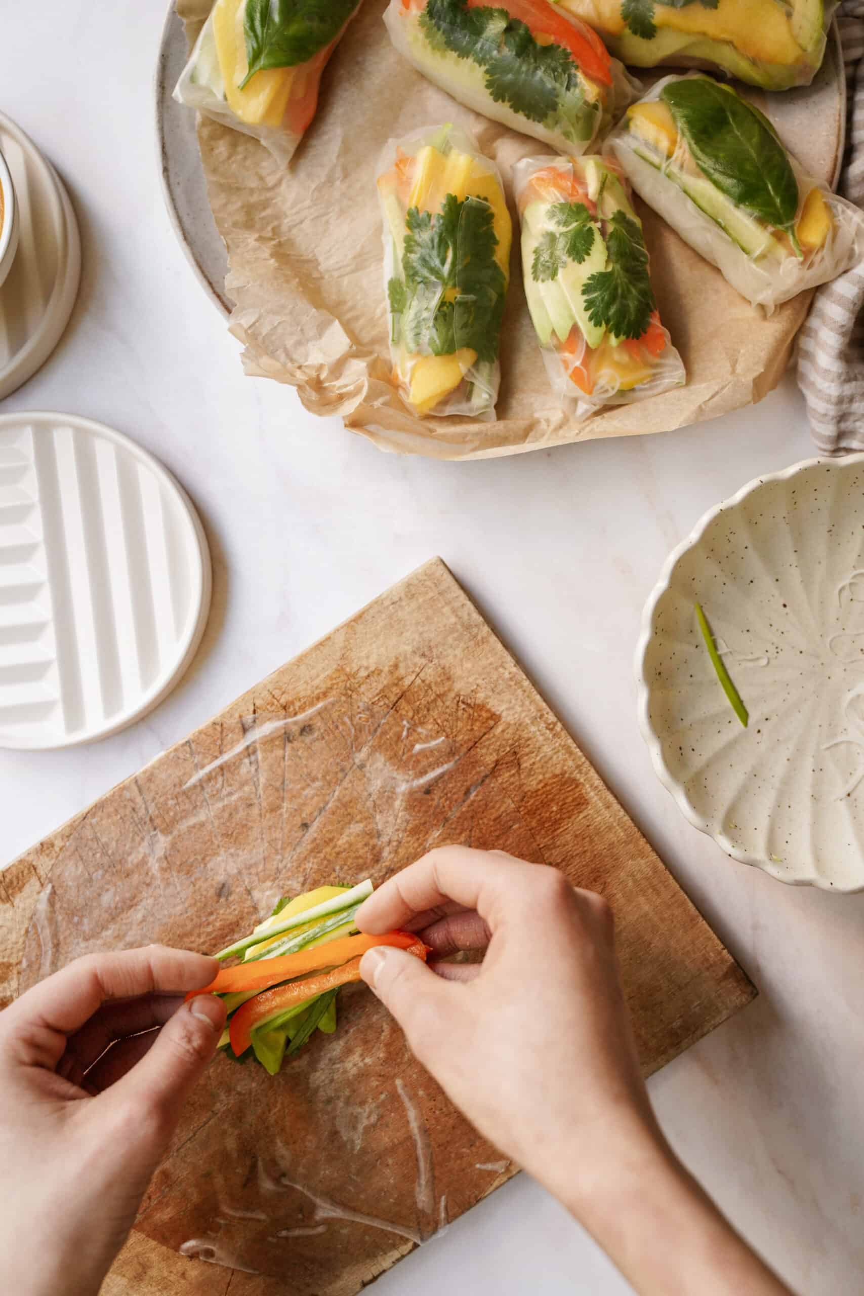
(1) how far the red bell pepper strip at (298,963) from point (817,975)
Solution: approx 8.0 in
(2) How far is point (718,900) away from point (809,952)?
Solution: Straight line: 1.6 in.
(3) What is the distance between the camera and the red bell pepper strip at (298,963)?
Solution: That's 19.1 in.
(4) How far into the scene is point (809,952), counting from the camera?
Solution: Maybe 20.6 in.
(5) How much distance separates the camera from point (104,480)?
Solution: 21.3 in, roughly.
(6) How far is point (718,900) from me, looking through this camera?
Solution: Approximately 20.7 in.
